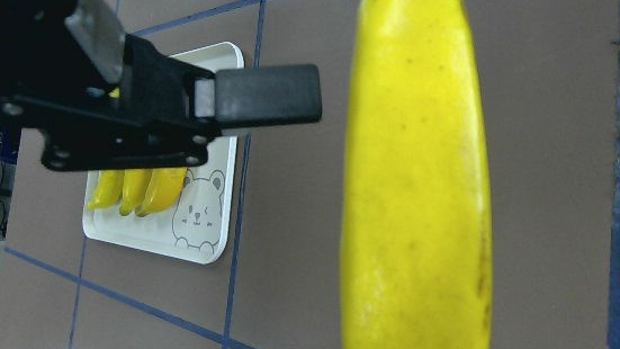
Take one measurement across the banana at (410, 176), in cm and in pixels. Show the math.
Actual size ≈ 3.1 cm
Edge pixels: (344, 176), (487, 176)
Apparent size = 487 − 344 = 143 px
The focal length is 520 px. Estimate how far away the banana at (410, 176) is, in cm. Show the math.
Distance from the camera = focal length × actual size ÷ apparent size = 520 × 3.1 ÷ 143 = 11.3 cm
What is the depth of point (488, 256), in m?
0.110
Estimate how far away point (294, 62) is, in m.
0.567
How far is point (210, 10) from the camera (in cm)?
69.3
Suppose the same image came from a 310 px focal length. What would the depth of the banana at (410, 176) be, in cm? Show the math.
Distance from the camera = focal length × actual size ÷ apparent size = 310 × 3.1 ÷ 143 = 6.7 cm
